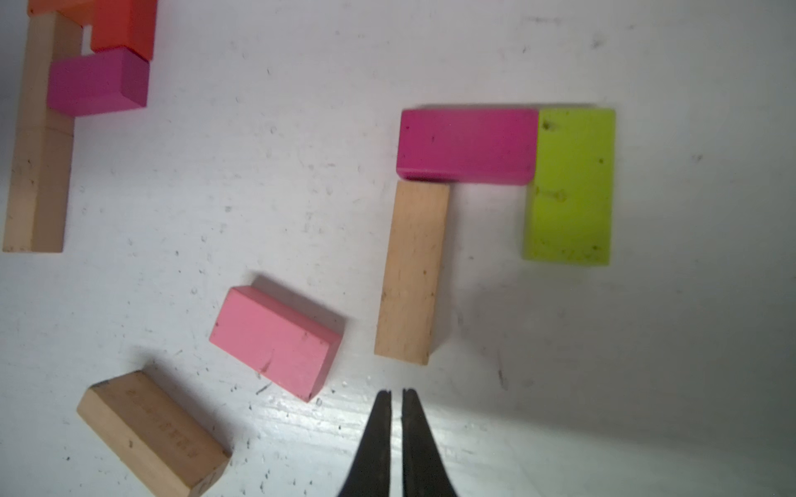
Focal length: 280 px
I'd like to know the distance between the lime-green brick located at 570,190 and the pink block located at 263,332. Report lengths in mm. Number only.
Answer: 150
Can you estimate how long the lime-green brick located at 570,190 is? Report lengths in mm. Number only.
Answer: 61
